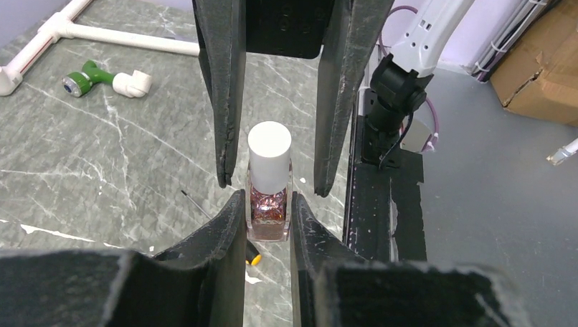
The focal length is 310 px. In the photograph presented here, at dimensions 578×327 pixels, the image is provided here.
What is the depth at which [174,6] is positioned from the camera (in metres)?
0.780

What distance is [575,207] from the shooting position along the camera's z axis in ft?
1.812

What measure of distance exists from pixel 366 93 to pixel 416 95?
0.187 metres

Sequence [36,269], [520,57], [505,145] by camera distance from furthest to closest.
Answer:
[520,57]
[505,145]
[36,269]

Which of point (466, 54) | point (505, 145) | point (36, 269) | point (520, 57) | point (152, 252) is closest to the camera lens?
point (36, 269)

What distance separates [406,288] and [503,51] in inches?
33.87

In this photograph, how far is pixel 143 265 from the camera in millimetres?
35

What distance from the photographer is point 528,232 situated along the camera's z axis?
1.662ft

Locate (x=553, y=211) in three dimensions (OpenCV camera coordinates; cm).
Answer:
(46.1, 8.4, 53.9)

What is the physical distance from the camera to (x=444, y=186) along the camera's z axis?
536mm

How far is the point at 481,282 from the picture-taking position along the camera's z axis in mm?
32

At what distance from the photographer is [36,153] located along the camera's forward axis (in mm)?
470

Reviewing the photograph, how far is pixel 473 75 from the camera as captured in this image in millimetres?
755

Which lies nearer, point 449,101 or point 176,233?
point 176,233

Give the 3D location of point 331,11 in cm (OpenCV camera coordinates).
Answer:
(2.0, -7.0, 14.2)

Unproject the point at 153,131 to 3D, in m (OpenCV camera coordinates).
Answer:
(-0.233, -0.055, 0.527)

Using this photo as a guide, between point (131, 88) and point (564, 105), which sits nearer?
point (131, 88)

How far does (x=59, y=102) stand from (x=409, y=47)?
0.593 m

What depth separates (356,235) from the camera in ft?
1.511

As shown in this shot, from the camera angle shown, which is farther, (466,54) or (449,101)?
(466,54)

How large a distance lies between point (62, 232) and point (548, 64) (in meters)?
0.881

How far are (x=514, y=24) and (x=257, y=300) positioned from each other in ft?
2.477

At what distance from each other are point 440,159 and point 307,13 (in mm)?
513
